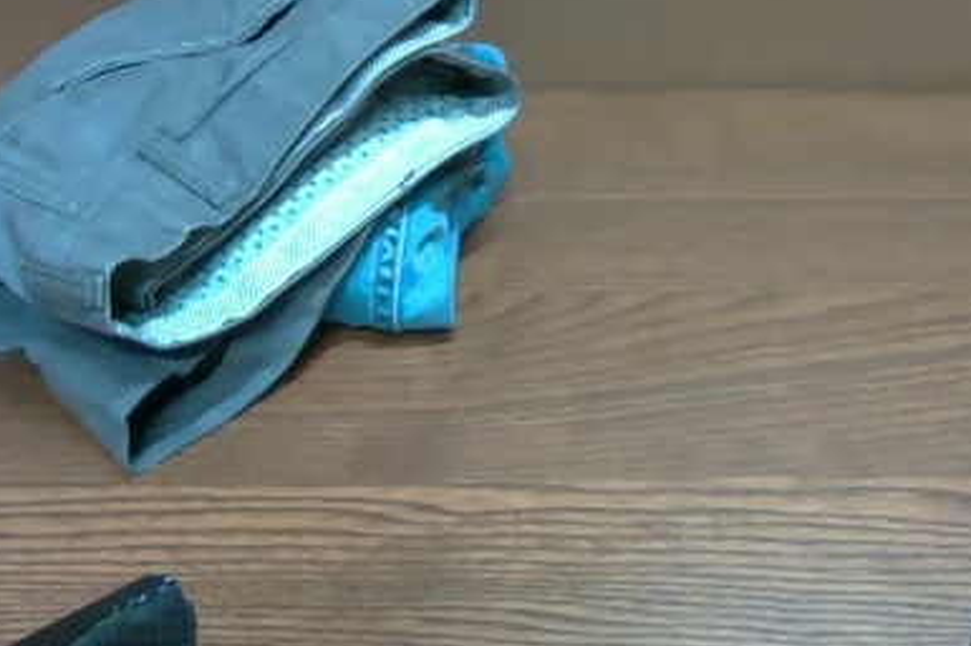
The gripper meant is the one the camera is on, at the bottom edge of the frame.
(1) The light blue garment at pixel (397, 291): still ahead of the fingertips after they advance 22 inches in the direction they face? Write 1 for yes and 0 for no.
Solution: 0
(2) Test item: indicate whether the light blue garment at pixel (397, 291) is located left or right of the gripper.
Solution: It's left for the light blue garment at pixel (397, 291).
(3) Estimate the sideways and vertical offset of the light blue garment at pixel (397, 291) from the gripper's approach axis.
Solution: The alignment correction needed for the light blue garment at pixel (397, 291) in the gripper's frame is 3.3 inches to the left and 2.7 inches down.
